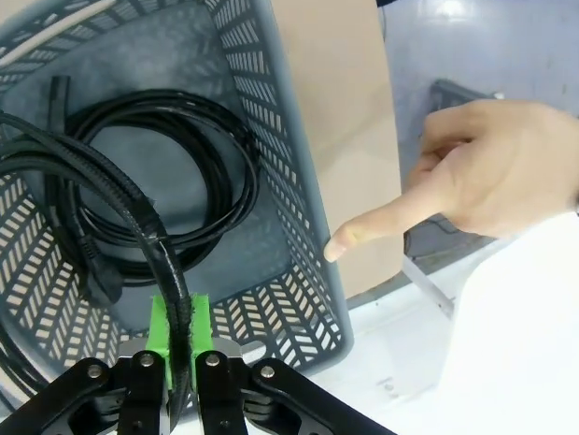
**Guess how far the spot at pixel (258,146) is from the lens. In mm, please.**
The camera is 282 mm from the spot at pixel (258,146).

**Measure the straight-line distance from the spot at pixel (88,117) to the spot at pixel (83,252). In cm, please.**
About 11.2 cm.

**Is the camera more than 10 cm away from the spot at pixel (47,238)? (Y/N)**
Y

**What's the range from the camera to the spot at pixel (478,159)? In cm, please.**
Roughly 17.0 cm from the viewpoint.

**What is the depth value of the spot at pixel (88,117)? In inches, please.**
Close to 8.8 in.

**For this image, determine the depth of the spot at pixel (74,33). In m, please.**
The depth is 0.169 m.

